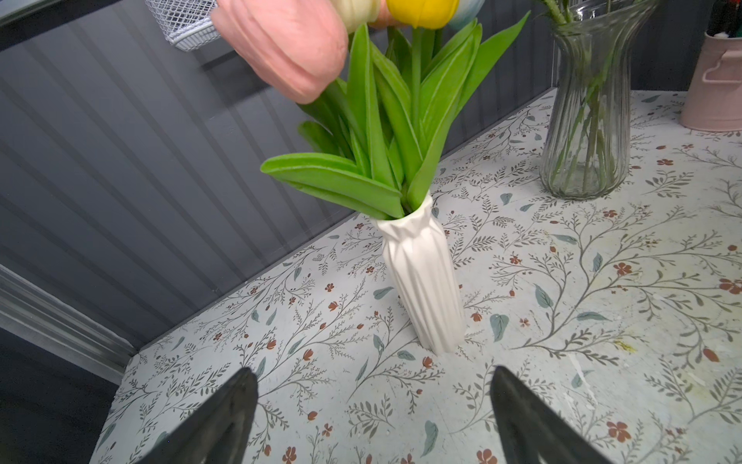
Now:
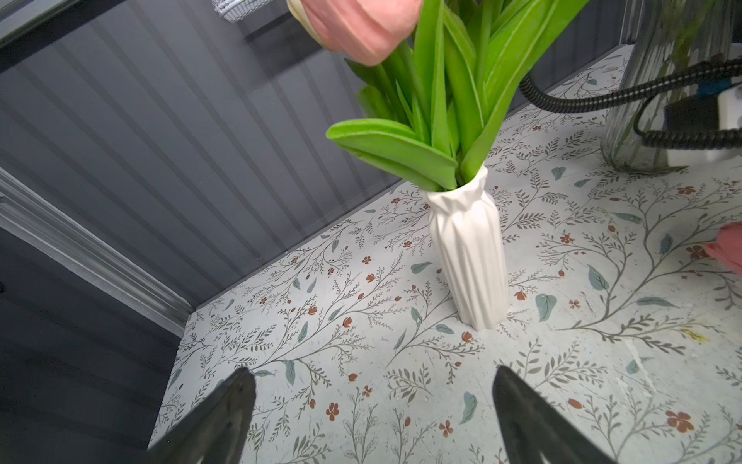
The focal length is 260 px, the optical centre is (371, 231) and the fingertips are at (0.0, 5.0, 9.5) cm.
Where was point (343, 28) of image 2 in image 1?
[268, 69]
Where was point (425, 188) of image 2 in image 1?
[374, 216]
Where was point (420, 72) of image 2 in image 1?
[355, 111]
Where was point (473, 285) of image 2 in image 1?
[428, 310]
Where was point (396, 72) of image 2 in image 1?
[338, 109]
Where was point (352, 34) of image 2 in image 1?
[277, 75]
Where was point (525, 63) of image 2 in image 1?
[453, 105]
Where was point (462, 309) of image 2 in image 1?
[421, 334]
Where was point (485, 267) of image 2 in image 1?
[438, 291]
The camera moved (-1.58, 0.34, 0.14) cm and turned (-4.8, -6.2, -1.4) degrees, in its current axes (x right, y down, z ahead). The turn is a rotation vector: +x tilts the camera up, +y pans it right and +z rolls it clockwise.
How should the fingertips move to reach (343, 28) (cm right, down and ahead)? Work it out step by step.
Match in image 1: (268, 69)
Lens distortion: small
Corrected for the turn = (268, 69) rotated by (4.8, 6.2, 1.4) degrees = (299, 42)
Parallax in x = 299 - 343 = -44 px
Pixels from centre = 299 - 371 = -72 px
Depth = (focal length × move right - pixels from centre × move ahead) / parallax = (260 × (-1.58) - (-72) × 0.14) / (-44) = (-410.8 - (-10.08)) / (-44) = -400.72 / (-44) = 9.1 cm
Right of the camera ≈ -1.0 cm
Down from the camera ≈ -6.7 cm
From the fingertips = (right, down, depth) - fingertips = (-1.0, -6.7, 9.1) - (0.0, 5.0, 9.5) = (-1.0, -11.7, -0.4) cm
Between the fingers? no
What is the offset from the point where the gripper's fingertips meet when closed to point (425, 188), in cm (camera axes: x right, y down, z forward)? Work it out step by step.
Match in image 1: (374, 216)
Lens distortion: small
Corrected for the turn = (374, 216) rotated by (4.8, 6.2, 1.4) degrees = (403, 194)
Parallax in x = 403 - 425 = -22 px
Pixels from centre = 403 - 371 = 32 px
Depth = (focal length × move right - pixels from centre × move ahead) / parallax = (260 × (-1.58) - 32 × 0.14) / (-22) = (-410.8 - 4.48) / (-22) = -415.28 / (-22) = 18.9 cm
Right of the camera ≈ 3.9 cm
Down from the camera ≈ -2.9 cm
From the fingertips = (right, down, depth) - fingertips = (3.9, -2.9, 18.9) - (0.0, 5.0, 9.5) = (3.9, -7.9, 9.4) cm
Between the fingers? no
